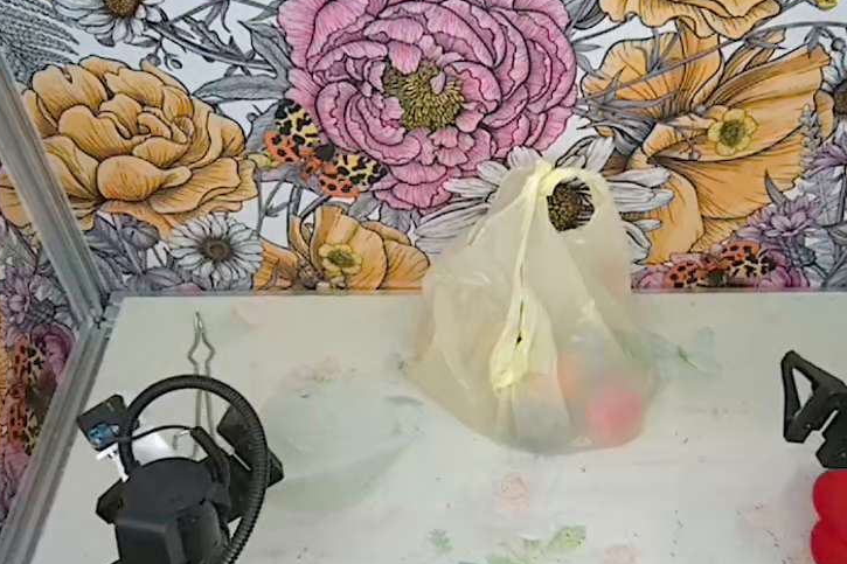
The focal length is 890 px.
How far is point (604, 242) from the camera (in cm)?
94.7
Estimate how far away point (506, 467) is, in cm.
106.4
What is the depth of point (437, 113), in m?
1.064
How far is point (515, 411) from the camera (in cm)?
100.7
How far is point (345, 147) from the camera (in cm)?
109.6
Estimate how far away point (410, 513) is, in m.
1.021
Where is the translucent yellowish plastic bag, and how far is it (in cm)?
(533, 331), 93.1 cm
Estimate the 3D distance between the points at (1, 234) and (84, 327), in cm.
23.0
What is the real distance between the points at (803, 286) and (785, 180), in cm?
20.5
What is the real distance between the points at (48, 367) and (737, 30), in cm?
95.4
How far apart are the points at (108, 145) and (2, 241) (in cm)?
16.9
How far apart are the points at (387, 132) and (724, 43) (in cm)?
40.5
